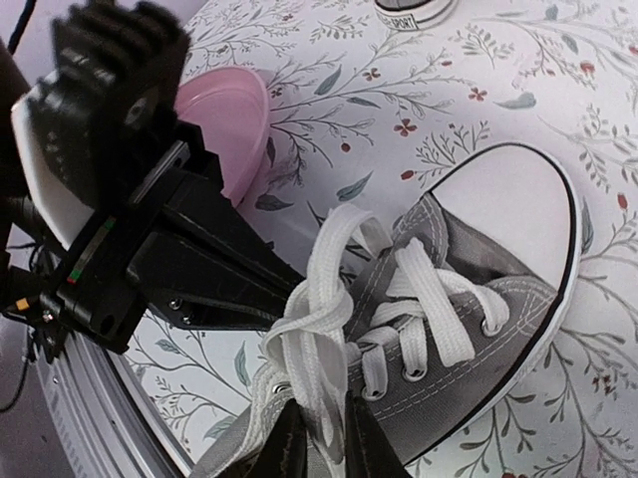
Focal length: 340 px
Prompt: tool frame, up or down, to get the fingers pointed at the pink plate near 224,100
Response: Move up.

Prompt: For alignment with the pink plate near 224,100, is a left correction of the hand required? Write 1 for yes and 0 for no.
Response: 1

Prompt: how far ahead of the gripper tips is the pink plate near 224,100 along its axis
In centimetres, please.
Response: 25.9 centimetres along the approach axis.

